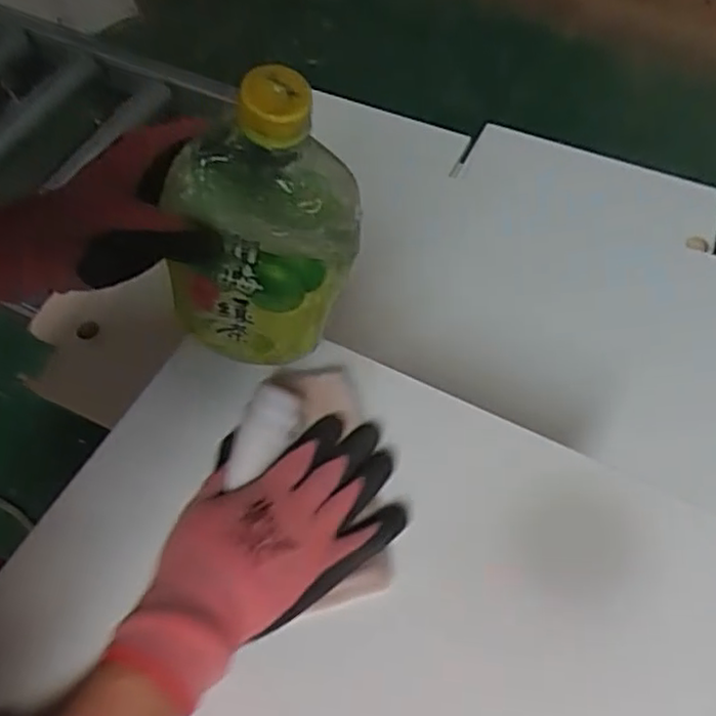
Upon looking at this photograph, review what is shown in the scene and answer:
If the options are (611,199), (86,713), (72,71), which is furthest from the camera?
(72,71)

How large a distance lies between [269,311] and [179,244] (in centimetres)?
6.1

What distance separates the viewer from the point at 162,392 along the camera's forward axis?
476mm

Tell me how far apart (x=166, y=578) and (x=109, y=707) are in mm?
67

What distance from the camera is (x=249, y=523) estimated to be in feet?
1.288

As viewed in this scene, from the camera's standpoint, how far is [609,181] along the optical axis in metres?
1.164

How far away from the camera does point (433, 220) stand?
4.159ft

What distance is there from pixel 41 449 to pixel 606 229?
3.894ft

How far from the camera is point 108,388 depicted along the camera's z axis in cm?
108.1

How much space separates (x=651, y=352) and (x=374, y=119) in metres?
0.640

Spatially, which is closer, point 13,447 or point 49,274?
point 49,274

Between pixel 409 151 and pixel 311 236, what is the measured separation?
0.976m

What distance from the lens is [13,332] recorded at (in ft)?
4.756

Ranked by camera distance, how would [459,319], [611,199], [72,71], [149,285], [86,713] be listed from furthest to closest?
1. [72,71]
2. [459,319]
3. [611,199]
4. [149,285]
5. [86,713]

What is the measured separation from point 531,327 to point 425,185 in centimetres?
32.2

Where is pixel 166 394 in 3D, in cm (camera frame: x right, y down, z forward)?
(-13.1, 2.5, 47.6)

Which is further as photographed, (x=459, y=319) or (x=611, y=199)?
(x=459, y=319)

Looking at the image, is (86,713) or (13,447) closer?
(86,713)

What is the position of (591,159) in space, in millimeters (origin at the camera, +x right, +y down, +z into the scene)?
(389, -330, 1189)

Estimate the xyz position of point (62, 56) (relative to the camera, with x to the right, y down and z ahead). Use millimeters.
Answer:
(-676, -688, 1640)

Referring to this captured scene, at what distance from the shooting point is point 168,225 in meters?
0.340

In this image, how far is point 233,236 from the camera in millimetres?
339

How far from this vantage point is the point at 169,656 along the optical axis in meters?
0.337
